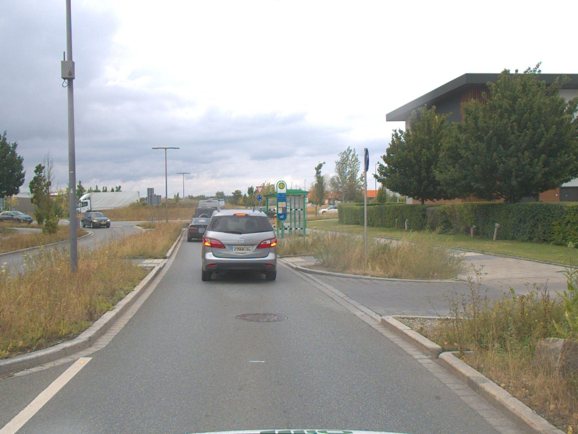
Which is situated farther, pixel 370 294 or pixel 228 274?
pixel 228 274

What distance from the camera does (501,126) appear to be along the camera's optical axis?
2175cm

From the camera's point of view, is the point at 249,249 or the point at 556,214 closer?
the point at 249,249

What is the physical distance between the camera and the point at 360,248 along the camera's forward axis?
16.1m

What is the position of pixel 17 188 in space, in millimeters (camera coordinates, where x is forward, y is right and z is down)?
(50910, -23939, -2422)

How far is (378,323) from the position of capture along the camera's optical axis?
27.0 ft

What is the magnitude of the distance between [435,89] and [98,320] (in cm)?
3798

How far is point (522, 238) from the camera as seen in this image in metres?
21.8

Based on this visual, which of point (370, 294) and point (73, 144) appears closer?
point (370, 294)

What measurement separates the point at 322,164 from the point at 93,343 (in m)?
59.9

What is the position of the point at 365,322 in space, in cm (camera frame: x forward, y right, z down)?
(825, 107, 142)

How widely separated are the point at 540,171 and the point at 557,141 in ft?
4.87

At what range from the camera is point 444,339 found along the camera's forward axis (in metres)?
6.71

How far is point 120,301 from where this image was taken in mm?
9429

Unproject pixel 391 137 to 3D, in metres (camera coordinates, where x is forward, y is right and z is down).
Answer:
(34.31, 6.02, -4.43)

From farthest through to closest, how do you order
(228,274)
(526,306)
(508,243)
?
(508,243), (228,274), (526,306)

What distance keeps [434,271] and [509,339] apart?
7.18m

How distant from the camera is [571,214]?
1927cm

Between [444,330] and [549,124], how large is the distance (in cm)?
1669

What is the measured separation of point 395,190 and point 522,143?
1255 centimetres

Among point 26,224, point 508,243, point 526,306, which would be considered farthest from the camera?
point 26,224

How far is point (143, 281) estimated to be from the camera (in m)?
12.2

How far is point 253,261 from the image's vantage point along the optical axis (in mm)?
12612
